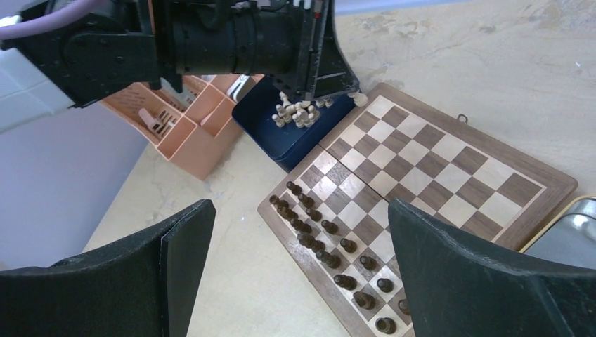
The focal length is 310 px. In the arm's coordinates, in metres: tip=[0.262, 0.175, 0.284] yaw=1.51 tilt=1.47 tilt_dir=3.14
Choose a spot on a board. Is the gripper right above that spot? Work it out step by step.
Board: pixel (400, 152)
Spot straight below the gripper: (411, 296)
Error right in the picture ≈ 0.023 m, after correcting for the viewing angle (in raw pixels, the point is left of the landing spot)
Error up in the picture ≈ 0.180 m
Picture right, in the arm's axes = (cos(yaw), sin(yaw)) = (cos(1.51), sin(1.51)) = (0.061, 0.998)
Picture up, in the arm's axes = (-sin(yaw), cos(yaw)) = (-0.998, 0.061)
Move = error right × picture right + error up × picture up = 0.023 × (0.061, 0.998) + 0.180 × (-0.998, 0.061) = (-0.178, 0.034) m
Target = tip + move = (0.262, 0.175) + (-0.178, 0.034) = (0.084, 0.209) m
Distance to move = √((-0.178)² + 0.034²) = 0.181 m
Lined up (within 0.02 m)? 0.181 ≥ 0.02, so no
